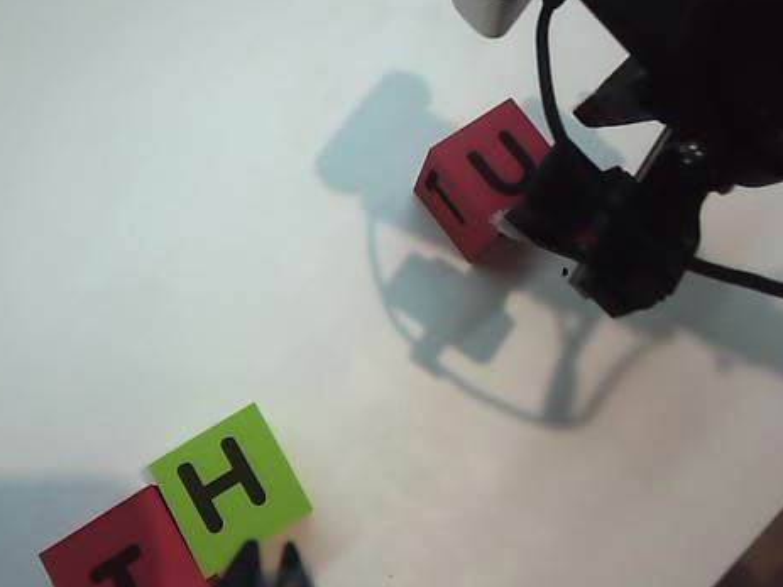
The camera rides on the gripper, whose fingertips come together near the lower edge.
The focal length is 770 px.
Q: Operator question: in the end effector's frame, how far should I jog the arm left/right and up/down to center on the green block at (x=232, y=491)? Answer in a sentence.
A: Go 0.038 m left and 0.156 m down.
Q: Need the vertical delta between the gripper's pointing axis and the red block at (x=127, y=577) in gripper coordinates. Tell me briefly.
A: 0.177 m down.
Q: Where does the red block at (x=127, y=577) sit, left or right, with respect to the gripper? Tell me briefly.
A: Left, as far as I can tell.
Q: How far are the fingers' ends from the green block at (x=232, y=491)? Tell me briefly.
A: roughly 0.232 m
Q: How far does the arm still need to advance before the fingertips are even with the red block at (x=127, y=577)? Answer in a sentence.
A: It's 0.142 m.
